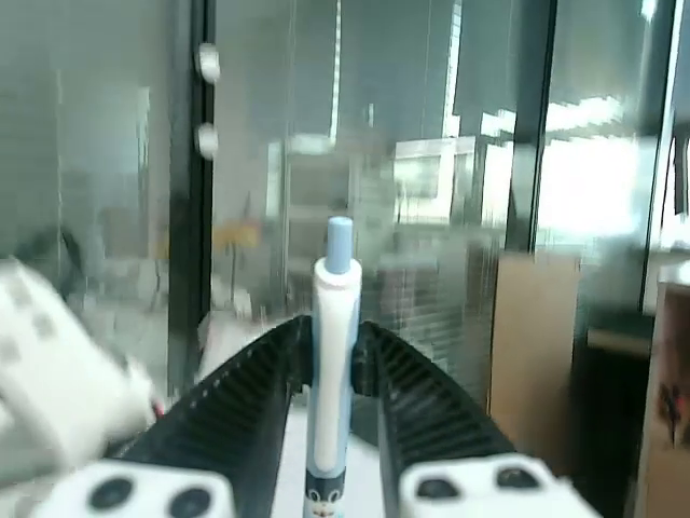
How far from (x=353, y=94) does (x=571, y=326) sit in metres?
1.08

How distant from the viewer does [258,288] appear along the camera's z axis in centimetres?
82.3

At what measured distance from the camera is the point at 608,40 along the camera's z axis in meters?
1.56

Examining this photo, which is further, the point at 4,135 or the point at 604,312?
the point at 604,312

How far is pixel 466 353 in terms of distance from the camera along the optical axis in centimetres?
122.9

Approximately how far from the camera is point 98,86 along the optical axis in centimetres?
63.4

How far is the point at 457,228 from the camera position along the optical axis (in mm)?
1159

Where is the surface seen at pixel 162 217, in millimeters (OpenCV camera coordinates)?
(-279, -60, 704)

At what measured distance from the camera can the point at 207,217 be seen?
0.73 metres

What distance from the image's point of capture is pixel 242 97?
753 mm

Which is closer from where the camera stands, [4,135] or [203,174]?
[4,135]

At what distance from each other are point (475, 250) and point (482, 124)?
0.31m

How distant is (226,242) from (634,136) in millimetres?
1652

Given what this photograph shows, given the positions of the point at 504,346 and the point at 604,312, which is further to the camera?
the point at 604,312

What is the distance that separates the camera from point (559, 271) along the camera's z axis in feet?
4.78

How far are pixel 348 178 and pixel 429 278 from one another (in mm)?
332

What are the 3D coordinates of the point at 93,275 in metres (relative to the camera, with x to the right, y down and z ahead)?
(-0.355, 0.022, 0.660)

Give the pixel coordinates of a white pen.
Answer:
(334, 282)
